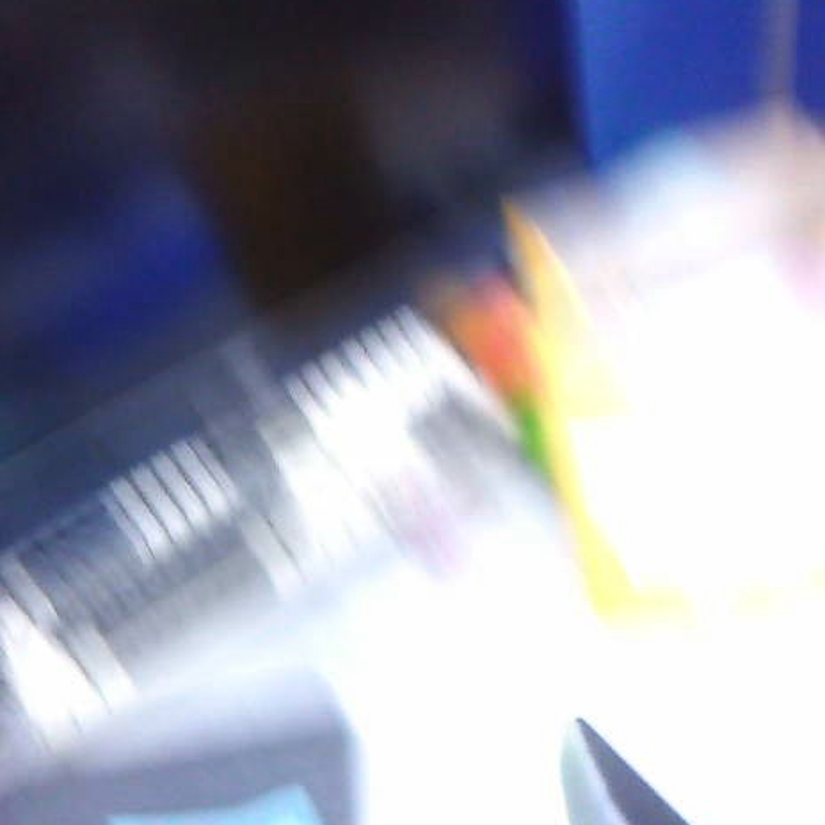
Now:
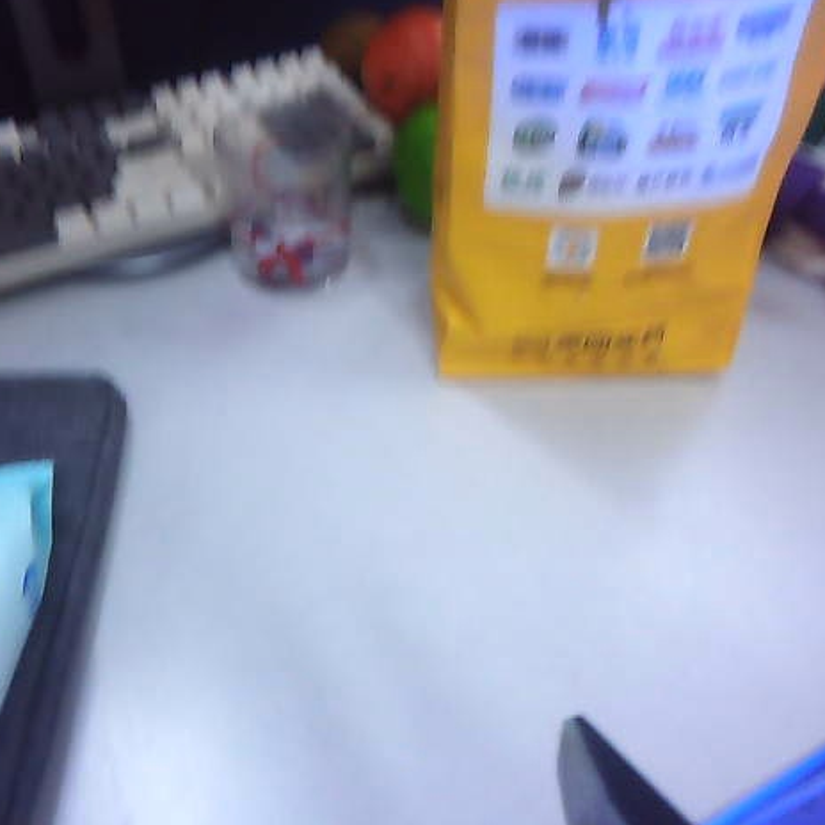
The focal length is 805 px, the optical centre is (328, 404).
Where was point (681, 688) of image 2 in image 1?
out of view
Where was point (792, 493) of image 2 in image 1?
out of view
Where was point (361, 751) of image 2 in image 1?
out of view
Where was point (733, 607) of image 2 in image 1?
out of view
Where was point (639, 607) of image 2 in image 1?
out of view
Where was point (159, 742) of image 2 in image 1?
out of view
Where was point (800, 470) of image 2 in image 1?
out of view
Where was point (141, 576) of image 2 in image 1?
out of view
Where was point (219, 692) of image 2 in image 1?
out of view
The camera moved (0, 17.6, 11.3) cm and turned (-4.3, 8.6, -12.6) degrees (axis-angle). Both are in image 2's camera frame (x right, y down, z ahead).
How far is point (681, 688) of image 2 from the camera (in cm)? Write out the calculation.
Same point in image 1: out of view, so can't triangulate
Estimated depth ≈ 30.2 cm
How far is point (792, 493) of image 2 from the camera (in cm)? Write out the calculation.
Same point in image 1: out of view, so can't triangulate
Estimated depth ≈ 36.7 cm
